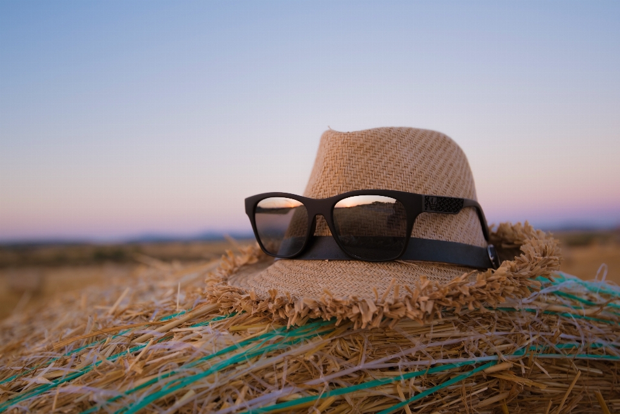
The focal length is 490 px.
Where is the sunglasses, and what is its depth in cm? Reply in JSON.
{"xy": [361, 226], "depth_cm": 37.2}
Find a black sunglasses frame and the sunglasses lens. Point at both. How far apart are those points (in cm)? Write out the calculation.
Black sunglasses frame: pixel (330, 203), depth ≈ 37.3 cm
Sunglasses lens: pixel (371, 226), depth ≈ 37.2 cm
Difference across the image ≈ 3.6 cm
Depth difference = 37.3 - 37.2 = 0.1 cm
Total distance = √(difference across the image² + depth difference²) = √(3.6² + 0.1²) = 3.6 cm
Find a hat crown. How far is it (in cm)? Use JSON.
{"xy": [399, 174], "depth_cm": 38.7}
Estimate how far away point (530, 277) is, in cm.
34.4
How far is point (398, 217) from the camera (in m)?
0.364
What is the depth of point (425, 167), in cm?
39.9
